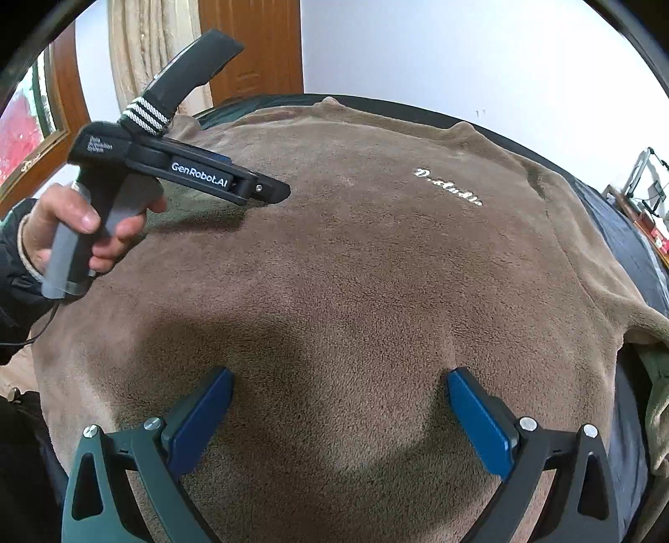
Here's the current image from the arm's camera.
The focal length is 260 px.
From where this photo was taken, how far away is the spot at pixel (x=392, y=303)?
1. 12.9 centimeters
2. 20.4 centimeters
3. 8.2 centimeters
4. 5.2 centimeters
1
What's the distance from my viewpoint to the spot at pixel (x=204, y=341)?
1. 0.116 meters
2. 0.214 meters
1
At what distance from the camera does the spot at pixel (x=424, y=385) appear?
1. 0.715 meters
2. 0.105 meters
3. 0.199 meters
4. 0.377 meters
2
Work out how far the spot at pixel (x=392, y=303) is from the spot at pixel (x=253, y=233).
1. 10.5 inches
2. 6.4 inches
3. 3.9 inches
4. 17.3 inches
3
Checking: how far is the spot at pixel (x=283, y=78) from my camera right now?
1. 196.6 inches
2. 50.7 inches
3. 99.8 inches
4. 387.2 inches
2
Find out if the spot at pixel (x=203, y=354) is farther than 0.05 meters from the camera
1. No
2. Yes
2
